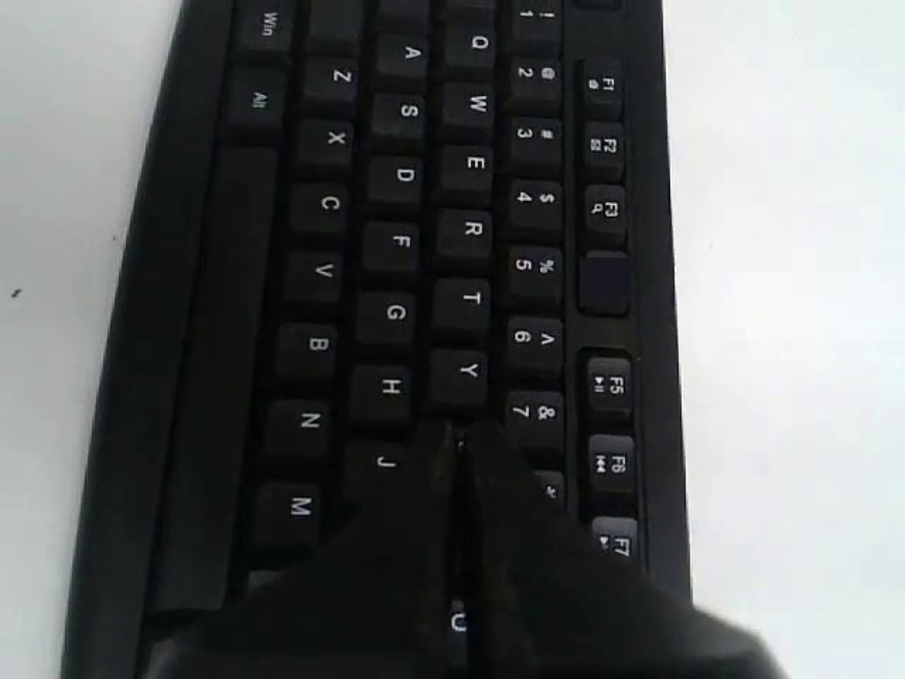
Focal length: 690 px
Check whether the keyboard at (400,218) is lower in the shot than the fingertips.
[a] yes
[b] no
[b]

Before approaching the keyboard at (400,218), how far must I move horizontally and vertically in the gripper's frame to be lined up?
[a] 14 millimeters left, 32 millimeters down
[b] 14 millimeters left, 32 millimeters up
[b]

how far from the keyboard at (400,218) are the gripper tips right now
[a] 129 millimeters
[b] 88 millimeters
[b]

